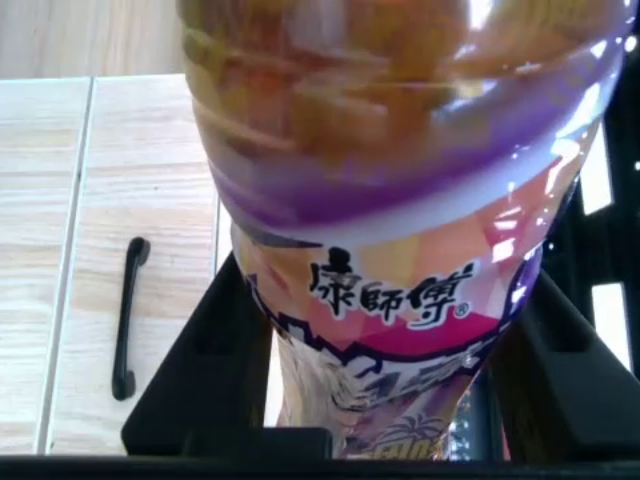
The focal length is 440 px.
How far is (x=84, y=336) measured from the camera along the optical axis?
0.37 metres

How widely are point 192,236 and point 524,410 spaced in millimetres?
338

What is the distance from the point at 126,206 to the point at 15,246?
0.10m

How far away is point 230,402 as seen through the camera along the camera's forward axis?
0.245 feet

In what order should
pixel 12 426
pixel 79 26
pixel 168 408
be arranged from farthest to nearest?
pixel 79 26
pixel 12 426
pixel 168 408

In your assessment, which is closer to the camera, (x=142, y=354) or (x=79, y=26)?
(x=142, y=354)

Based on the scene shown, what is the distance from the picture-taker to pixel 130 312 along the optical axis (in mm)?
367

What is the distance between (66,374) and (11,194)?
172 millimetres

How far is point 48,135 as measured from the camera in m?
0.42

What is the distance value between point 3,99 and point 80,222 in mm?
155

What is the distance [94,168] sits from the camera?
0.41 metres

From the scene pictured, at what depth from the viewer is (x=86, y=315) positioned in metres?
0.38

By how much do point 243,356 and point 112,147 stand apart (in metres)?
0.39

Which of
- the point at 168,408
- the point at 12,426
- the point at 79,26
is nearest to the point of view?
the point at 168,408

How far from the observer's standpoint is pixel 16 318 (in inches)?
15.04

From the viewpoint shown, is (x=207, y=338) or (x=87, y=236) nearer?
(x=207, y=338)

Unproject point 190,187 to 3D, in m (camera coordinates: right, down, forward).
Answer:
(-0.113, -0.046, 0.395)

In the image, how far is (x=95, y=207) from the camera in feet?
1.31

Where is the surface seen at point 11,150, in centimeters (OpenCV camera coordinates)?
(-28.4, -8.3, 42.2)

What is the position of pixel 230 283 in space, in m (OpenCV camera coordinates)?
(-0.020, 0.010, 0.100)

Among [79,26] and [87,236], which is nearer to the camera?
[87,236]

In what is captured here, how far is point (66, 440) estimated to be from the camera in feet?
1.17

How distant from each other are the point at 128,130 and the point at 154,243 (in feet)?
0.37
